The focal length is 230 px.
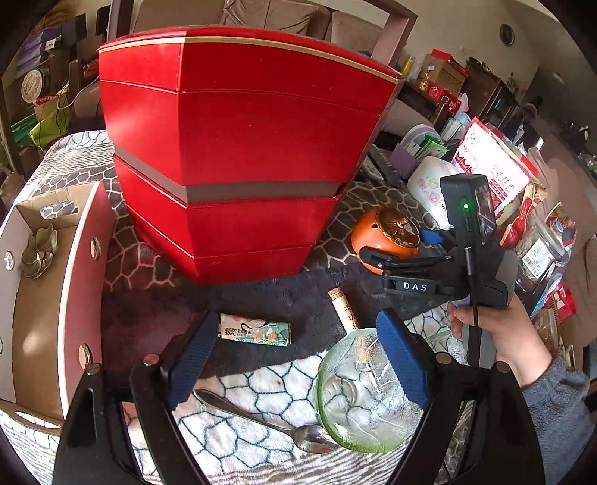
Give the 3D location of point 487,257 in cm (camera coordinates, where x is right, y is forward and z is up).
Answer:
(15.3, 14.0, -0.6)

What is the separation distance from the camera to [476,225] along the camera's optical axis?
142 millimetres

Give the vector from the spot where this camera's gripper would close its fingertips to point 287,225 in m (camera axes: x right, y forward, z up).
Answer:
(-0.008, 0.047, 0.054)

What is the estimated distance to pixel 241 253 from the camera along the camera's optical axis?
0.626 ft

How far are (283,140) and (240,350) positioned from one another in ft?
0.576

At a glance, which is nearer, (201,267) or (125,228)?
(201,267)

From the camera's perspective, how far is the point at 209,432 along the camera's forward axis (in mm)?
140

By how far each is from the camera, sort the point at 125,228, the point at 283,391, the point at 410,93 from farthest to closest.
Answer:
the point at 410,93, the point at 125,228, the point at 283,391

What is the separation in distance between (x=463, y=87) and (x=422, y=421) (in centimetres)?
252.3

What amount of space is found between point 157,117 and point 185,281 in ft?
0.554

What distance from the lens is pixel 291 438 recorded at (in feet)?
0.503

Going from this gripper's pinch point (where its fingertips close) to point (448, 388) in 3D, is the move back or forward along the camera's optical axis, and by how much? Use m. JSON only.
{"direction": "back", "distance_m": 0.077}

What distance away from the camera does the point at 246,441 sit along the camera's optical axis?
0.471 ft

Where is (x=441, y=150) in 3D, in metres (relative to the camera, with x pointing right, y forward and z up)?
(0.323, 0.410, 0.224)

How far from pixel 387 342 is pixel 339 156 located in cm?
10.9

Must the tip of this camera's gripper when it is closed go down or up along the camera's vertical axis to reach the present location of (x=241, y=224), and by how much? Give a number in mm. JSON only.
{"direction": "up", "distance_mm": 53}

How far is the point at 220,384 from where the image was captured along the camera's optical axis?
169 millimetres

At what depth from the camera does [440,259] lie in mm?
192

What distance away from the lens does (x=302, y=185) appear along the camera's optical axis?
0.147 m

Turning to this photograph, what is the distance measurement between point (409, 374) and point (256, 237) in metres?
0.142

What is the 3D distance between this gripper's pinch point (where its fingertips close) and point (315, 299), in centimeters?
11.7

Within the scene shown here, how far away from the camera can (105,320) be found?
0.533 ft

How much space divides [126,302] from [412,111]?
154.0cm

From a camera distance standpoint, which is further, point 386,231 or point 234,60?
point 386,231

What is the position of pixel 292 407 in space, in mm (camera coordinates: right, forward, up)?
(-5, 172, -141)

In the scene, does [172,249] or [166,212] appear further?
[172,249]

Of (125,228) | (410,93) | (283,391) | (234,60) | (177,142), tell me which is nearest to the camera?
(234,60)
